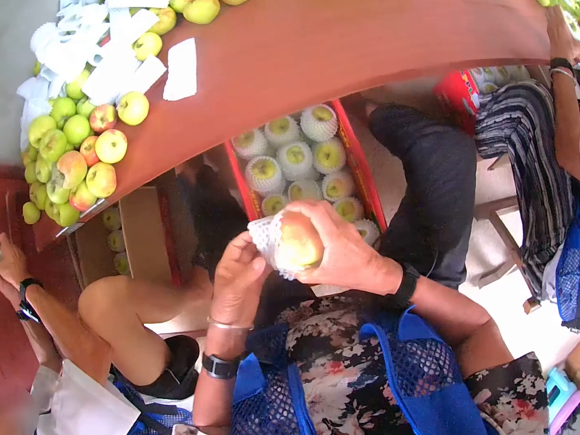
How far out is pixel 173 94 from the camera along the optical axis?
34.5 centimetres

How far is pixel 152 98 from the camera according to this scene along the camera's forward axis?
38.3 cm

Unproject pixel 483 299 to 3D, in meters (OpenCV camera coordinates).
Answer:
(0.694, 0.283, 0.654)

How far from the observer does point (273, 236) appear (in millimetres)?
304

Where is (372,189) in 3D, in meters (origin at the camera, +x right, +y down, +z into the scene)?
(0.170, -0.059, 0.494)

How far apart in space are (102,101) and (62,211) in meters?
0.244

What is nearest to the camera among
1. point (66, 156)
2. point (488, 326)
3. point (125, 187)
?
point (488, 326)

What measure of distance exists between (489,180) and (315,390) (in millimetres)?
809

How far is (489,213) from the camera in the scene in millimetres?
625

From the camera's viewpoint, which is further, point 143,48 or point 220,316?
point 143,48

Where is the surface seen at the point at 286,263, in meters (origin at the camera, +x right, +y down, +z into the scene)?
(-0.004, 0.056, 0.304)

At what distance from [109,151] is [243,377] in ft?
1.359

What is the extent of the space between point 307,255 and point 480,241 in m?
0.704

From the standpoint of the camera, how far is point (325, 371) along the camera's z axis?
0.223 meters

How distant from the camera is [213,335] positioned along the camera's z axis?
0.275 metres

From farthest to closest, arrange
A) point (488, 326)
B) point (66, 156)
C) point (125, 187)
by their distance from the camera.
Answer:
point (125, 187)
point (66, 156)
point (488, 326)

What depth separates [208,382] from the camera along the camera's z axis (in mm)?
278

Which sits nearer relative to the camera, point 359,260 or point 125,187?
point 359,260

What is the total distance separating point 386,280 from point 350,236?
0.068m

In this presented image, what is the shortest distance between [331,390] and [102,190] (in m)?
0.455

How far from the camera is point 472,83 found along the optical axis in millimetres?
436

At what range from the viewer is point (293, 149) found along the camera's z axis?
1.674 ft
